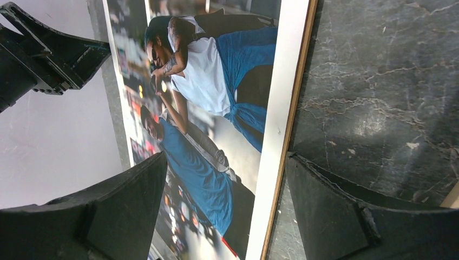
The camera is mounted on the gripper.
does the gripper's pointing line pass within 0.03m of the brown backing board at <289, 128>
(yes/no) no
